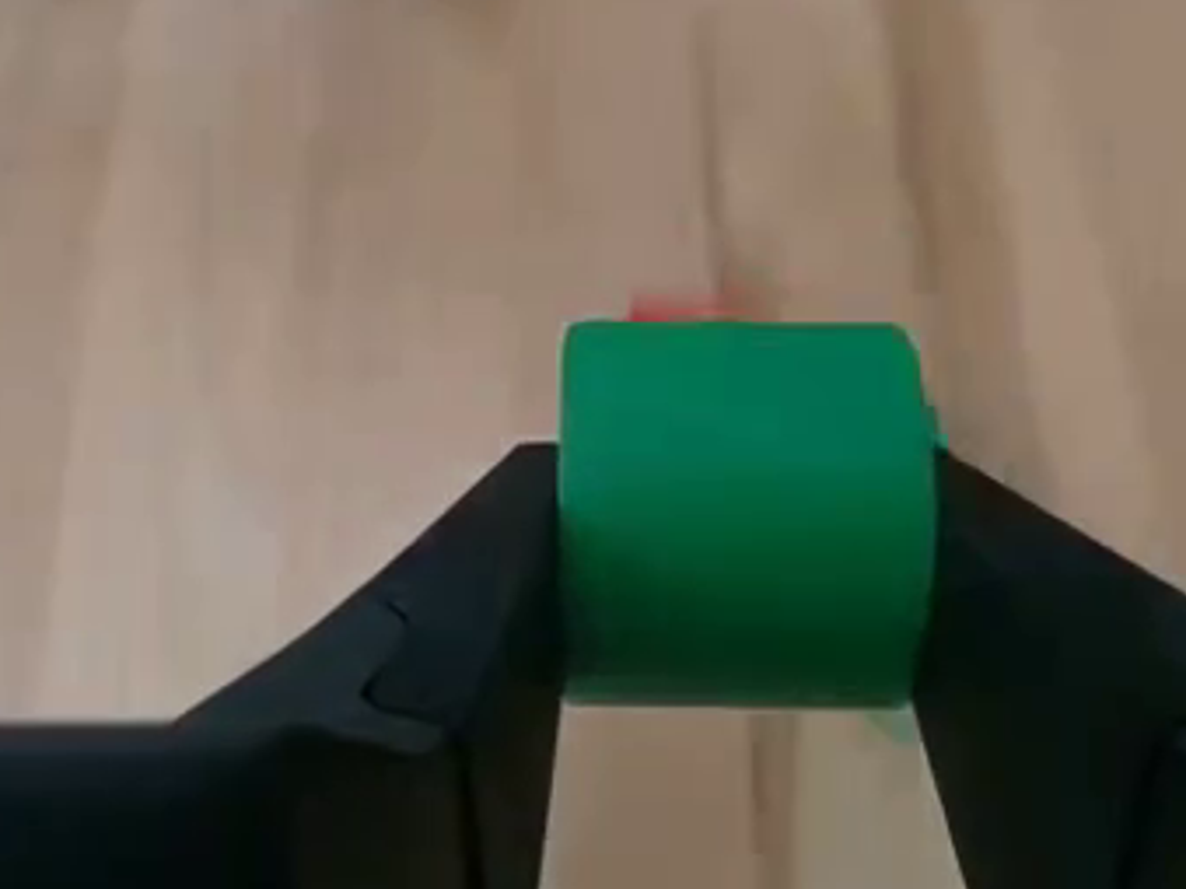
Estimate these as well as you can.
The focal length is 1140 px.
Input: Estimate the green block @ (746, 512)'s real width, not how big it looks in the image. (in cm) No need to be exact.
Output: Roughly 3 cm
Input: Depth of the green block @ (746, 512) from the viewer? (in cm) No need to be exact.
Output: Roughly 9 cm
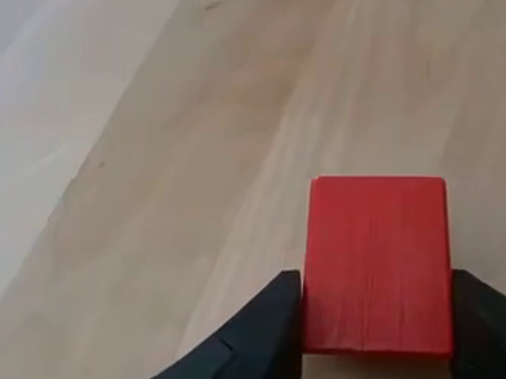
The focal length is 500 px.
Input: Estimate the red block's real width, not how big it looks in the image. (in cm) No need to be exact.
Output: Roughly 3 cm
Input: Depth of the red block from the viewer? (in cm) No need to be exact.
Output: Roughly 10 cm
